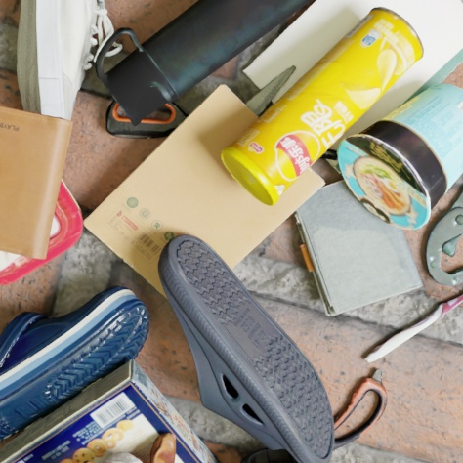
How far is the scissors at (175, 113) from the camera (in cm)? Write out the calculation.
Edge pixels: (105, 125), (279, 91)
Physical size across the line of sight ≈ 18.4 cm
Apparent size = √((279 - 105)² + (125 - 91)²) = 177 px
Focal length ≈ 900 px
Distance from the camera = focal length · physical size / apparent size = 900 · 18.4 / 177 = 93.6 cm
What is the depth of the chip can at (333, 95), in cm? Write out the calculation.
Edge pixels: (241, 185), (405, 21)
Physical size across the line of sight ≈ 22.2 cm
Apparent size = √((405 - 241)² + (185 - 21)²) = 232 px
Distance from the camera = focal length · physical size / apparent size = 900 · 22.2 / 232 = 86.1 cm
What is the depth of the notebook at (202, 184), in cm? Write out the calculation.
Edge pixels: (116, 255), (255, 116)
Physical size across the line of sight ≈ 20.2 cm
Apparent size = √((255 - 116)² + (255 - 116)²) = 197 px
Distance from the camera = focal length · physical size / apparent size = 900 · 20.2 / 197 = 92.3 cm
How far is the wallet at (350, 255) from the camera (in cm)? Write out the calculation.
Edge pixels: (334, 181), (374, 303)
Physical size across the line of sight ≈ 13.1 cm
Apparent size = √((374 - 334)² + (303 - 181)²) = 128 px
Distance from the camera = focal length · physical size / apparent size = 900 · 13.1 / 128 = 92.1 cm
